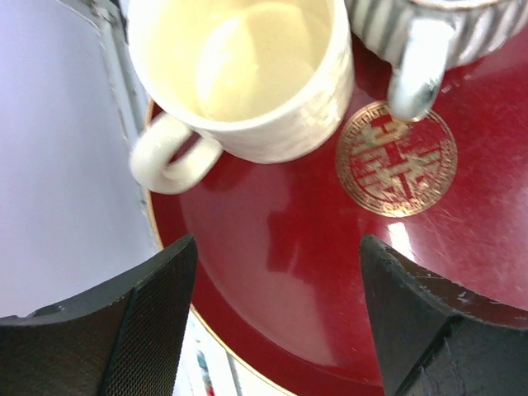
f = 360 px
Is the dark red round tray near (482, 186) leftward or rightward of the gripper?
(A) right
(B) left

(A) right

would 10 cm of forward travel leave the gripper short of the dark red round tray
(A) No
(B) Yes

(A) No

